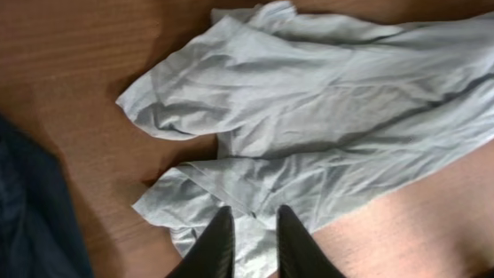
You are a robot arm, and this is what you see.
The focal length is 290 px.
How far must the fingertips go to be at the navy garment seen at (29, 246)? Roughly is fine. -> about 23 centimeters
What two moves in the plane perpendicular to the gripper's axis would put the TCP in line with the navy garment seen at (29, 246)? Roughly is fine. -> 18 centimeters to the left, 11 centimeters down
